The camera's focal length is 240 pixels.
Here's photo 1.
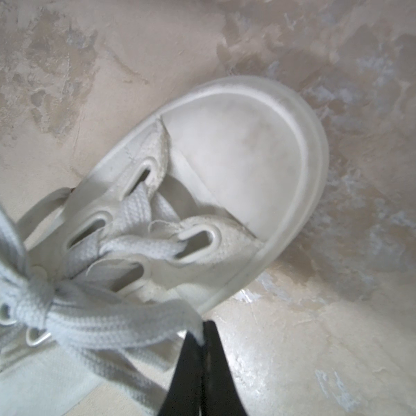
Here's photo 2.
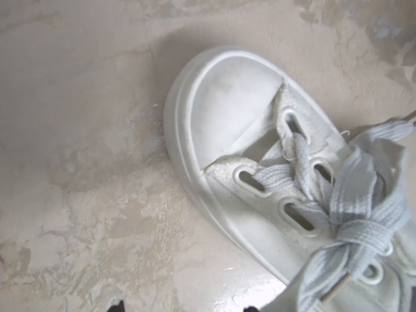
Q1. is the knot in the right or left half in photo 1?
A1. left

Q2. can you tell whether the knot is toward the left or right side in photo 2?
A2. right

